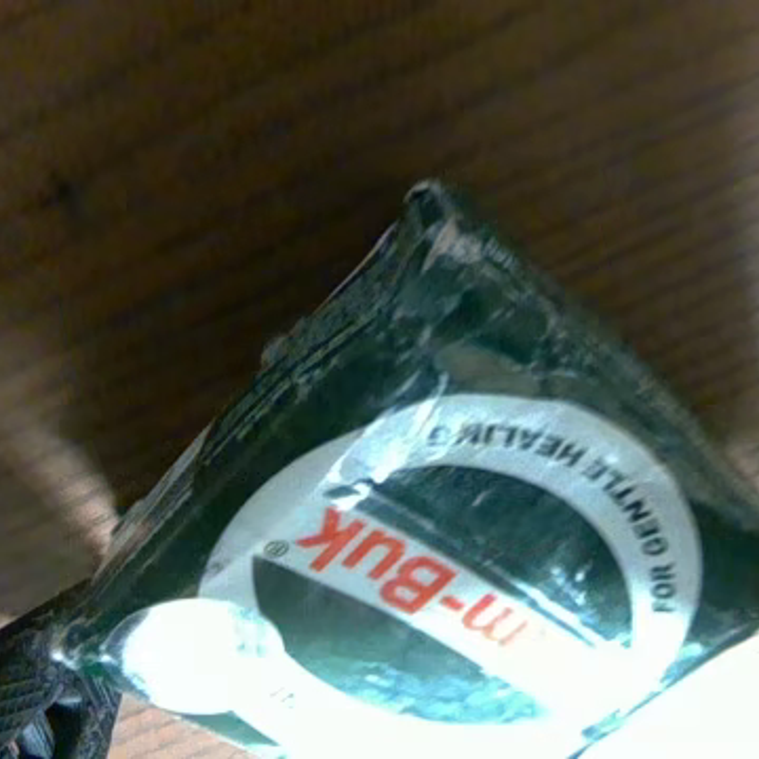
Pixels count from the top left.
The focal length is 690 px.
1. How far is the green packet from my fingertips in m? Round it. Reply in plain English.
The gap from the gripper tips to the green packet is around 0.03 metres.
